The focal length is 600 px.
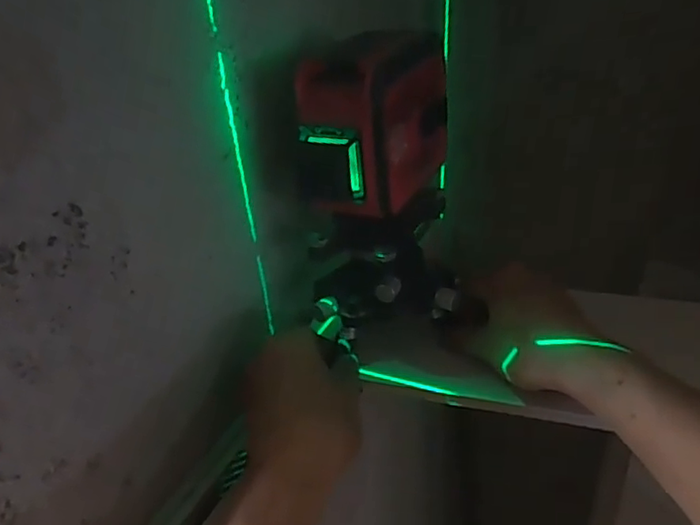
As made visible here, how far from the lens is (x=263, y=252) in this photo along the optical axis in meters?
0.443

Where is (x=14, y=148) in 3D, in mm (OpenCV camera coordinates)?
(-143, -49, 258)

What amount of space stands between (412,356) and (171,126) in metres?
0.242

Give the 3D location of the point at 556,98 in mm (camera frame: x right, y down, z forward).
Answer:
(202, -161, 590)

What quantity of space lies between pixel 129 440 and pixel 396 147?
0.780 ft

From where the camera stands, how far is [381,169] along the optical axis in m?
0.371

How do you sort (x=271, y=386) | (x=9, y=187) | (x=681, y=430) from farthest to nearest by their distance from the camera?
1. (x=271, y=386)
2. (x=681, y=430)
3. (x=9, y=187)

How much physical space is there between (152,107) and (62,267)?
98 mm

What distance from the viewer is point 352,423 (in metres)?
0.370

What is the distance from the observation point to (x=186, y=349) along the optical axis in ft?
1.245

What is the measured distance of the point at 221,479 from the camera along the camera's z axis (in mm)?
404

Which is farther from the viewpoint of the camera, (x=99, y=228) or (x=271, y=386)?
(x=271, y=386)

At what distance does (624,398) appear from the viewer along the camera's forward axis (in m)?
0.322

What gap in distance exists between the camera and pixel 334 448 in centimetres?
34.9

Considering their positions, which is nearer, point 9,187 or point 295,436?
point 9,187

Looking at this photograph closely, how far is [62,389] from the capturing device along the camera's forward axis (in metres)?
0.303

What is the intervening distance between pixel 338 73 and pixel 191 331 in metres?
0.184

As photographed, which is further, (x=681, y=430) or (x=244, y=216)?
(x=244, y=216)

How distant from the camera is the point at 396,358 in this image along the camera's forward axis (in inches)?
18.15

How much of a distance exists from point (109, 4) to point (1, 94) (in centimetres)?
7.2

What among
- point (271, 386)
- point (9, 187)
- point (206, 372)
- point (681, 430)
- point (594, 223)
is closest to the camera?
point (9, 187)

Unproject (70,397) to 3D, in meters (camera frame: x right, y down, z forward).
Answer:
(-0.143, 0.069, 0.307)

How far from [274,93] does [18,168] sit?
0.199 meters
